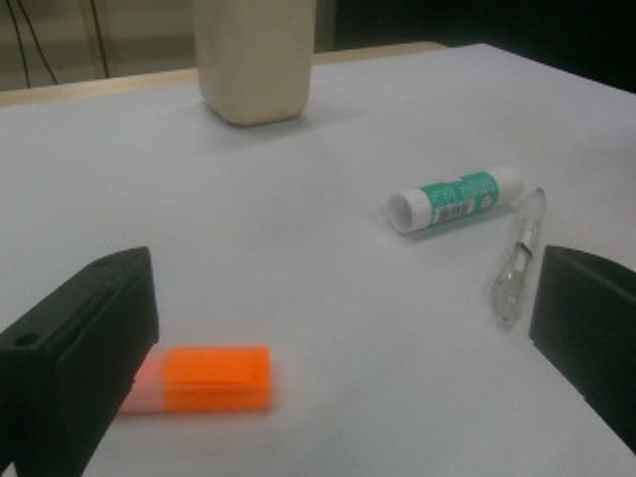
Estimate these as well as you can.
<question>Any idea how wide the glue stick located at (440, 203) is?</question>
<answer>0.024 m</answer>
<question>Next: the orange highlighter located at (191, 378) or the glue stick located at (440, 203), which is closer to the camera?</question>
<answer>The orange highlighter</answer>
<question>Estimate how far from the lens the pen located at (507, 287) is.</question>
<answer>0.228 m</answer>
